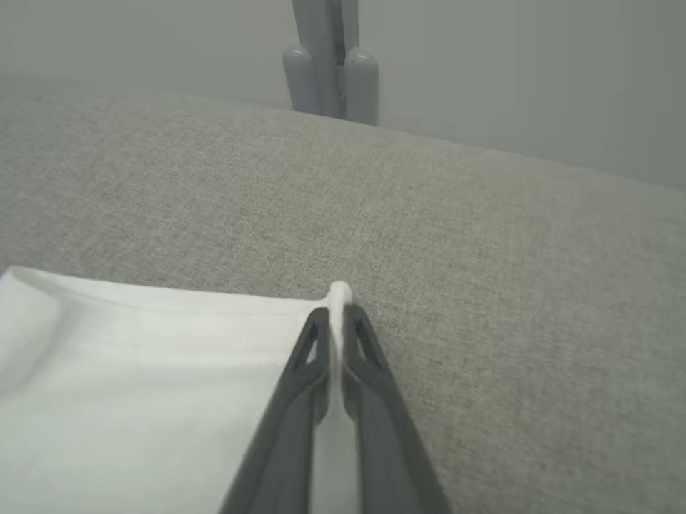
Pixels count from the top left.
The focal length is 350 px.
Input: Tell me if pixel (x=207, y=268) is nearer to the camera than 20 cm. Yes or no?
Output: Yes
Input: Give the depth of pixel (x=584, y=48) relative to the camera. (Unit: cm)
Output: 30.1 cm
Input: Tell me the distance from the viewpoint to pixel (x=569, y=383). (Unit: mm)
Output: 126 mm
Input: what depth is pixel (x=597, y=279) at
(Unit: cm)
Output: 14.7 cm
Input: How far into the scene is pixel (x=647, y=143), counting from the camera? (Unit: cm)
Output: 34.4 cm
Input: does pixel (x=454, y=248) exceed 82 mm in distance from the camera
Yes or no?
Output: Yes
